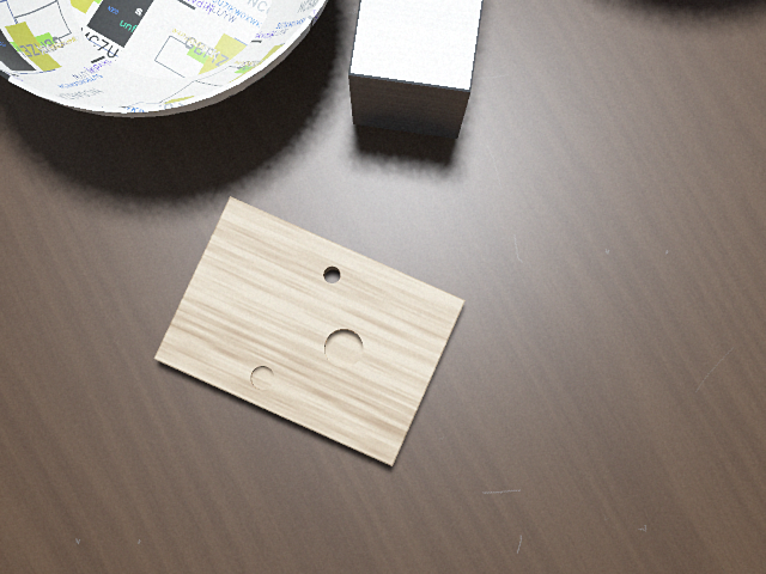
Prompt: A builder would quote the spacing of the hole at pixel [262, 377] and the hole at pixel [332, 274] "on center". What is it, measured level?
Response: 52mm

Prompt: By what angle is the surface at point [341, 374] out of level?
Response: 0 degrees

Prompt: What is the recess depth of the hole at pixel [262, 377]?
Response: 4mm

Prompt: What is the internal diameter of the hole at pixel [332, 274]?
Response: 7mm

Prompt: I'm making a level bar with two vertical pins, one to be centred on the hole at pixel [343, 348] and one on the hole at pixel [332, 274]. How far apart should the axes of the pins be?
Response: 31mm

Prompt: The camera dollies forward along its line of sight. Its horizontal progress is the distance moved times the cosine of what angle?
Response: 84 degrees

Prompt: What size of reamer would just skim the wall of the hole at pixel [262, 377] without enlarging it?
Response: 10mm

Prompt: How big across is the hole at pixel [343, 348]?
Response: 16mm

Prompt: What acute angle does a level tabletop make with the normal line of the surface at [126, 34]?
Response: 90 degrees

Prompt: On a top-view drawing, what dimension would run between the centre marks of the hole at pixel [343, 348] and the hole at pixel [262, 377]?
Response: 36mm

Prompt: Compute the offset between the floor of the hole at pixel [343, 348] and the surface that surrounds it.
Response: 7mm

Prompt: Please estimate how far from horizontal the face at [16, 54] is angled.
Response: 67 degrees

